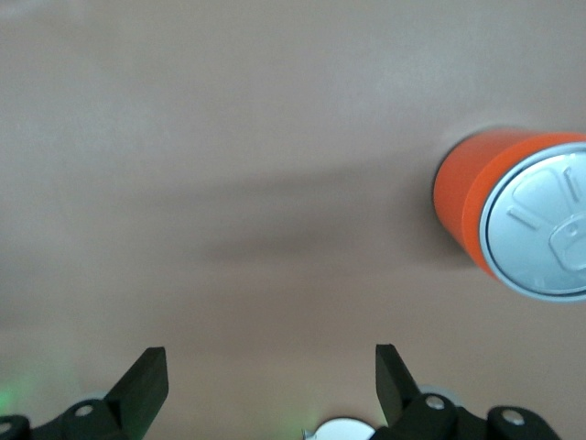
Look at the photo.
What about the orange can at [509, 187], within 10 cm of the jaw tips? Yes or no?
No.
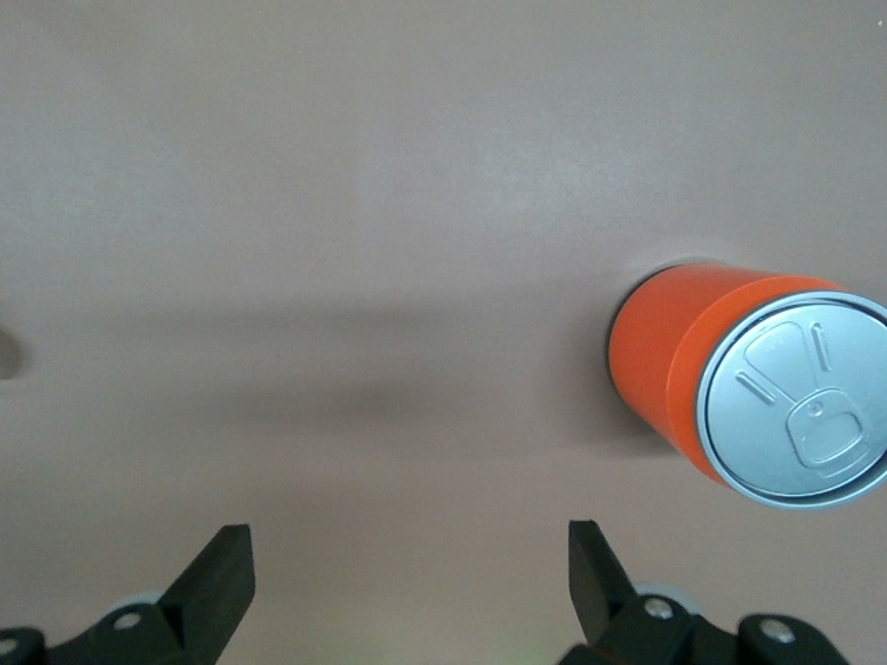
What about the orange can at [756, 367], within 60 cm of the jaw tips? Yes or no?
Yes.
